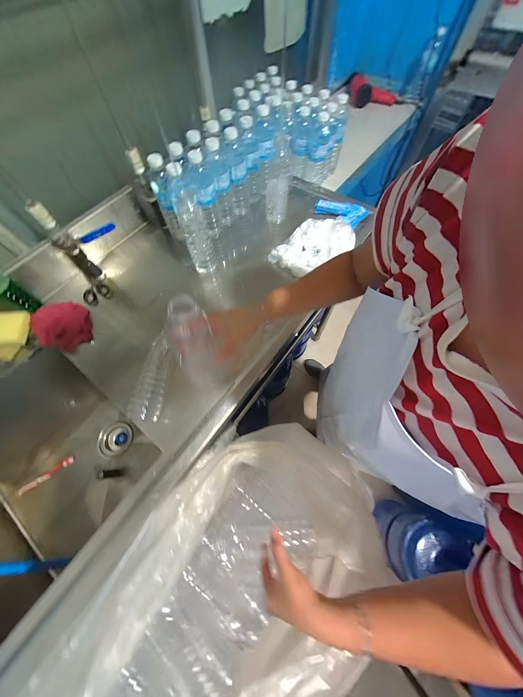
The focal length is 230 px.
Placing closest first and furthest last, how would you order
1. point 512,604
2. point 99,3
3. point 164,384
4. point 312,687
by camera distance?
point 512,604 → point 312,687 → point 164,384 → point 99,3

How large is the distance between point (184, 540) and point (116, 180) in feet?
3.048

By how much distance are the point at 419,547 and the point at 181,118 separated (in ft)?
6.439

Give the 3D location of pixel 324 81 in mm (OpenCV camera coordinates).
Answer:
(315, -1342, 1132)

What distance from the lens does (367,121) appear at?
1.070 metres

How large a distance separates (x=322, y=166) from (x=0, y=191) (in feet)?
2.891

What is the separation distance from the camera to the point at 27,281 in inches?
22.24

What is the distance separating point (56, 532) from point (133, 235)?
0.973 metres

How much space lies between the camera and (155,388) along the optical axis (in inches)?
18.65

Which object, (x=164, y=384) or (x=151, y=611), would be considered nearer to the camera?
(x=151, y=611)

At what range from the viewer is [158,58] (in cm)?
74.6

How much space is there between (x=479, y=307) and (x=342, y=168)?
1430 millimetres

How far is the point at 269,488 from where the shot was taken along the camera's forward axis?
22.72 inches

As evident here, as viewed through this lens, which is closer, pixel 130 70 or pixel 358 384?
pixel 358 384

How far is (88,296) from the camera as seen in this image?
599mm

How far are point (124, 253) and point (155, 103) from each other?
2.390ft

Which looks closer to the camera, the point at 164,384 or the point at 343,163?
the point at 164,384

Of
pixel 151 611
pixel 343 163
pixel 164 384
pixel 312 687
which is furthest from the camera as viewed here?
pixel 343 163

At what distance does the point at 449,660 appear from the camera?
0.244 metres

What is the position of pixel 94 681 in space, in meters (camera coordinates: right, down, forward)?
(-0.204, 0.408, 0.276)

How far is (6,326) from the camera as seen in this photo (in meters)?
0.522

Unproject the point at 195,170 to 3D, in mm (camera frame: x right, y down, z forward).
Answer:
(-159, -432, 546)

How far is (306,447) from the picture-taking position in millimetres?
464
